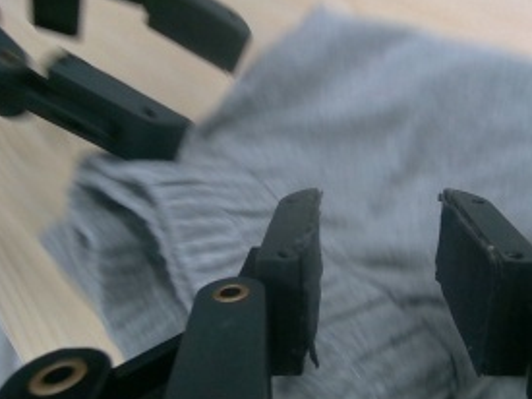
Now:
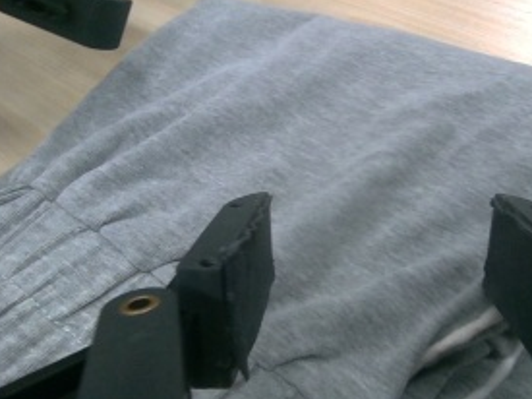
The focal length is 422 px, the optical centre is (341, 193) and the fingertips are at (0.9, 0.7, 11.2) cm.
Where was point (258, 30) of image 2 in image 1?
[357, 50]
